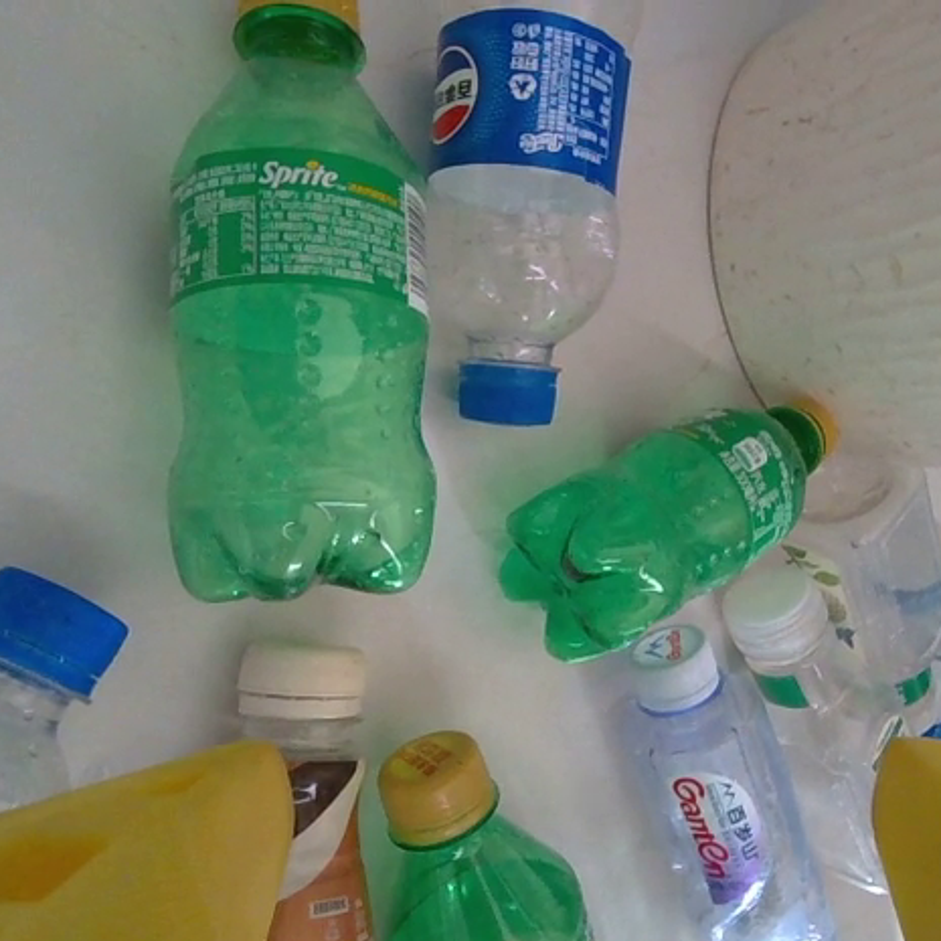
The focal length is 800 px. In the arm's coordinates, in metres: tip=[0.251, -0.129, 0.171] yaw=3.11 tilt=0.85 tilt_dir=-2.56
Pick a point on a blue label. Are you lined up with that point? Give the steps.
Blue label: at (533, 81)
Spot straight below the gripper: (182, 622)
Gap right in the picture ≈ 0.073 m
Gap up in the picture ≈ 0.144 m
Picture right, in the arm's axes = (cos(yaw), sin(yaw)) = (cos(3.11), sin(3.11)) = (-1.000, 0.032)
Picture up, in the arm's axes = (-sin(yaw), cos(yaw)) = (-0.032, -1.000)
Move = gap right × picture right + gap up × picture up = 0.073 × (-1.000, 0.032) + 0.144 × (-0.032, -1.000) = (-0.078, -0.142) m
Goal = tip + move = (0.251, -0.129) + (-0.078, -0.142) = (0.173, -0.271) m
Length of the move = √((-0.078)² + (-0.142)²) = 0.162 m
Lined up (within 0.02 m)? 0.162 ≥ 0.02, so no
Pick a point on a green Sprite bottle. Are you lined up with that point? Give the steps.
Green Sprite bottle: at (304, 480)
Spot straight below the gripper: (182, 622)
Gap right in the picture ≈ 0.008 m
Gap up in the picture ≈ 0.037 m
Picture right, in the arm's axes = (cos(yaw), sin(yaw)) = (cos(3.11), sin(3.11)) = (-1.000, 0.032)
Picture up, in the arm's axes = (-sin(yaw), cos(yaw)) = (-0.032, -1.000)
Move = gap right × picture right + gap up × picture up = 0.008 × (-1.000, 0.032) + 0.037 × (-0.032, -1.000) = (-0.009, -0.037) m
Goal = tip + move = (0.251, -0.129) + (-0.009, -0.037) = (0.242, -0.166) m
Length of the move = √((-0.009)² + (-0.037)²) = 0.038 m
Lined up (within 0.02 m)? 0.038 ≥ 0.02, so no
